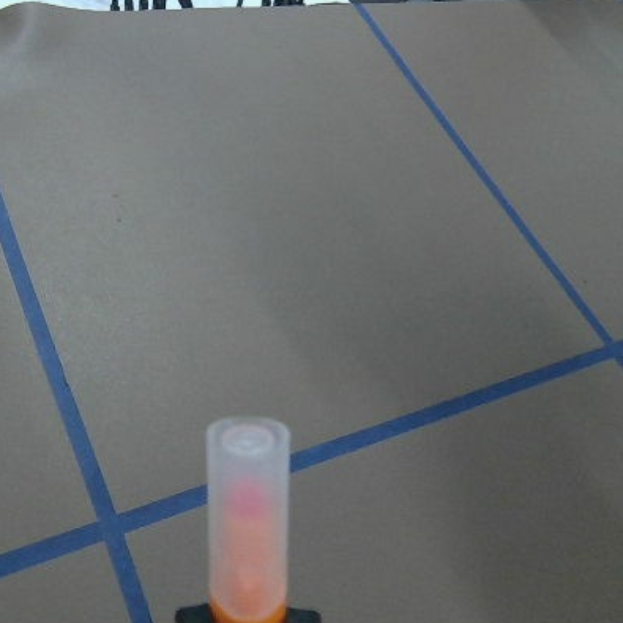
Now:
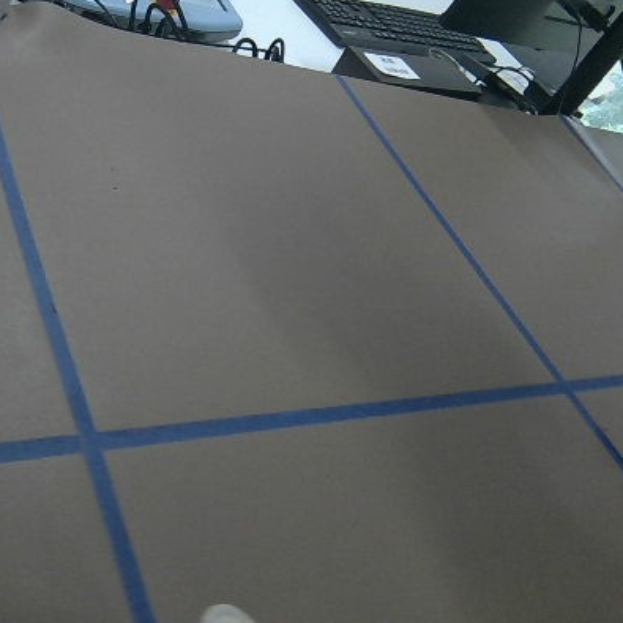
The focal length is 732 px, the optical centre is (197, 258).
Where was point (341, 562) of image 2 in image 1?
[370, 606]
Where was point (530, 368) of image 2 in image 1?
[576, 335]
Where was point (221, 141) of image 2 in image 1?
[228, 129]
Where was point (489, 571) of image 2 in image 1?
[525, 586]
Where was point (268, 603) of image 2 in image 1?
out of view
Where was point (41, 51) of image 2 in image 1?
[27, 64]
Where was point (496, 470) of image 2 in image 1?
[534, 468]
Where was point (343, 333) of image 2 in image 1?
[367, 340]
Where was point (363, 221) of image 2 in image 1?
[388, 193]
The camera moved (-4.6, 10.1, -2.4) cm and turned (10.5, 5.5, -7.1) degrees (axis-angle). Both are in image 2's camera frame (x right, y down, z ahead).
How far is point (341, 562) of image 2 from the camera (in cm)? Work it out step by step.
Same point in image 1: (370, 606)
Lens distortion: small
Corrected for the turn = (370, 606) rotated by (-10.5, -5.5, 7.1) degrees = (256, 798)
Parallax in y = 798 − 562 = 236 px
Pixels from centre = 798 − 258 = 540 px
Depth = (focal length × move down − pixels from centre × move ahead) / parallax = (732 × 10.1 − 540 × (-2.4)) / 236 = (7393.2 − (-1296)) / 236 = 8689.2 / 236 = 36.8 cm
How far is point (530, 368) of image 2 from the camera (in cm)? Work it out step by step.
Same point in image 1: (576, 335)
Lens distortion: small
Corrected for the turn = (576, 335) rotated by (-10.5, -5.5, 7.1) degrees = (484, 511)
Parallax in y = 511 − 368 = 143 px
Pixels from centre = 511 − 258 = 253 px
Depth = (focal length × move down − pixels from centre × move ahead) / parallax = (732 × 10.1 − 253 × (-2.4)) / 143 = (7393.2 − (-607.2)) / 143 = 8000.4 / 143 = 55.9 cm
